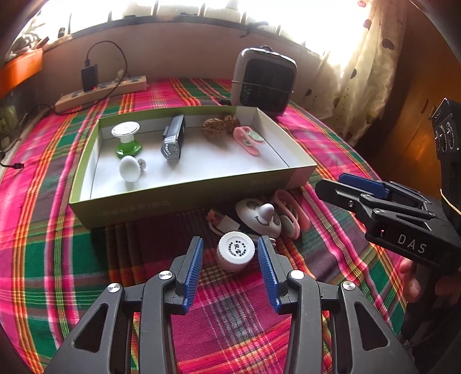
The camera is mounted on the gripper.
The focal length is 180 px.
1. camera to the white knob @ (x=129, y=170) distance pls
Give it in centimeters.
14.5 cm
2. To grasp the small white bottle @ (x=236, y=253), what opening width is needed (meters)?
0.026 m
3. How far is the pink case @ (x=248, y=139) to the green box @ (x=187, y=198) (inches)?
5.2 in
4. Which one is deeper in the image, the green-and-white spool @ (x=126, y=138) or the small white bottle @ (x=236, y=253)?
The green-and-white spool
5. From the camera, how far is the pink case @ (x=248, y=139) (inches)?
9.0 in
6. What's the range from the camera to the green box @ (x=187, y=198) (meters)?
0.138 m
